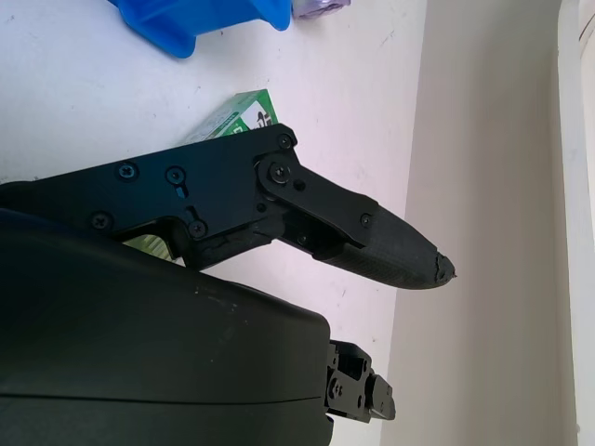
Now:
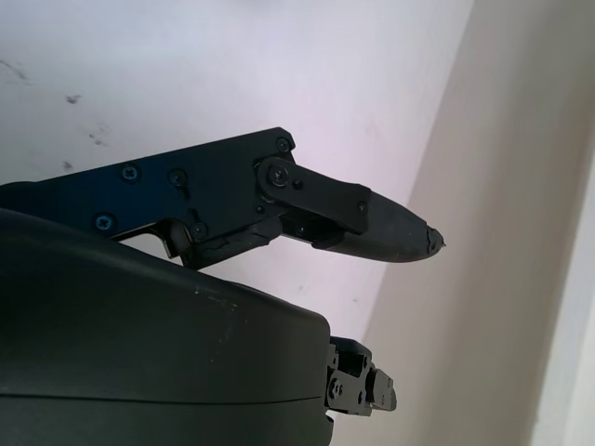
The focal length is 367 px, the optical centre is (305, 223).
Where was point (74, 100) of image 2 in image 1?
hidden
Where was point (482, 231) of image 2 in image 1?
[478, 252]
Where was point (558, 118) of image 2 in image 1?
[522, 136]
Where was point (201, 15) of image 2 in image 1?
[203, 105]
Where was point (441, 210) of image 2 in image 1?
[435, 239]
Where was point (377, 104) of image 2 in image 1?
[361, 152]
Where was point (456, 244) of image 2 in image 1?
[458, 269]
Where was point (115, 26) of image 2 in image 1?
[133, 129]
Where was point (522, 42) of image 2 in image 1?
[474, 75]
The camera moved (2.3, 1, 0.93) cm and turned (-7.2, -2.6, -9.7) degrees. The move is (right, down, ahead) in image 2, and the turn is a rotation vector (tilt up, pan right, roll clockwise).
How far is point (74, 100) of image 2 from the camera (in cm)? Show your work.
In image 1: hidden, so can't triangulate
Depth by eye ≈ 17.2 cm
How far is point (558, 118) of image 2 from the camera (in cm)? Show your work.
In image 1: (522, 136)
Lens distortion: small
Without the rotation = (522, 136) rotated by (7.2, 2.6, 9.7) degrees = (569, 125)
Parallax in x = 569 − 558 = 11 px
Pixels from centre = 569 − 305 = 264 px
Depth = (focal length × move right − pixels from centre × move ahead) / parallax = (367 × 2.3 − 264 × 0.93) / 11 = (844.1 − 245.52) / 11 = 598.58 / 11 = 54.4 cm
